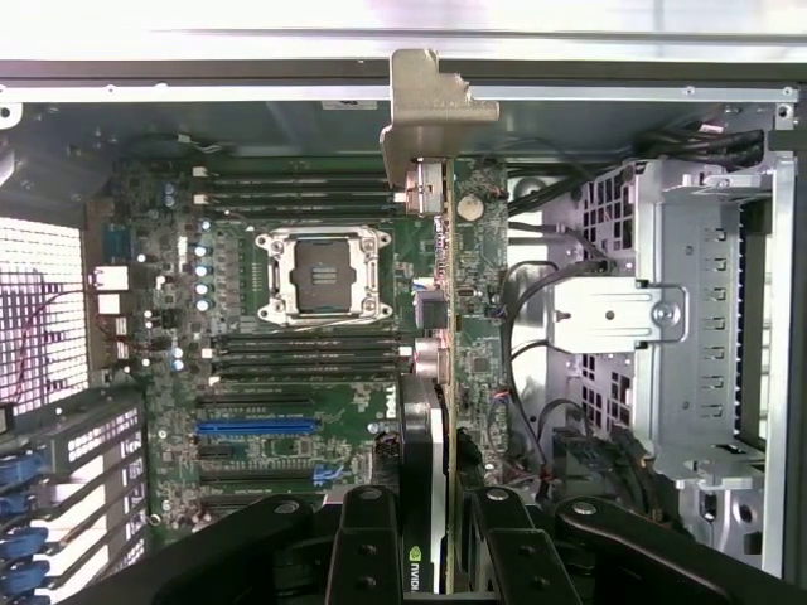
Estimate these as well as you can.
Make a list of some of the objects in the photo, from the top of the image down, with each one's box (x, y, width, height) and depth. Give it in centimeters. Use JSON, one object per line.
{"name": "black cable bundle", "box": [508, 124, 256, 93], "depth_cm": 28.1}
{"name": "green computer motherboard", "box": [110, 156, 397, 391], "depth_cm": 38.7}
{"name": "black ram slot", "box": [202, 170, 186, 18], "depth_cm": 37.9}
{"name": "black ram slot", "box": [199, 180, 192, 17], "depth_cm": 37.7}
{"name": "black ram slot", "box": [211, 194, 184, 15], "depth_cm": 37.8}
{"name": "black ram slot", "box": [217, 207, 192, 15], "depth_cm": 37.9}
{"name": "black ram slot", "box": [216, 331, 184, 16], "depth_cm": 38.5}
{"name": "black ram slot", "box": [217, 342, 181, 15], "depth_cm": 38.1}
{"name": "black ram slot", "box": [219, 350, 181, 18], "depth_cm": 38.1}
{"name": "black ram slot", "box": [216, 362, 182, 15], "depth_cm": 38.7}
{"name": "black ram slot", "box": [218, 367, 186, 17], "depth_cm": 38.5}
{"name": "blue pcie slot", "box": [197, 418, 121, 18], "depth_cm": 38.6}
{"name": "black ram slot", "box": [197, 444, 39, 16], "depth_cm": 38.5}
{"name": "black ram slot", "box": [199, 469, 114, 15], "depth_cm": 39.0}

